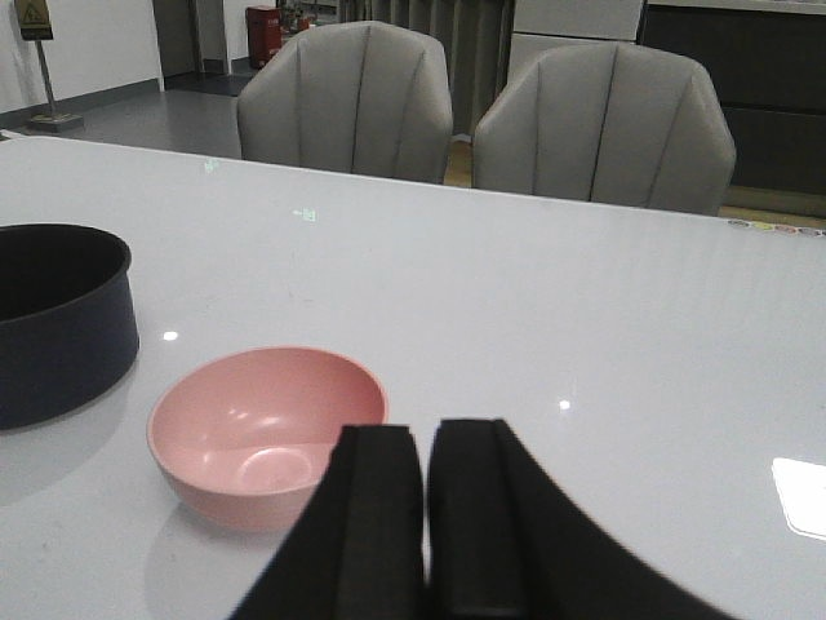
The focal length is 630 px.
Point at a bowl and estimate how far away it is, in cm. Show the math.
Location: (241, 433)
Edges: (187, 505), (325, 351)
Span in pixels = sqrt((325 - 187)^2 + (505 - 351)^2) = 207 px
Actual span: about 13.1 cm
Distance = focal length * actual span / span in pixels = 630 * 13.1 / 207 = 39.9 cm
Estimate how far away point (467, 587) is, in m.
0.074
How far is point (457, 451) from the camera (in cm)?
10.1
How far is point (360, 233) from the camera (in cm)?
77.2
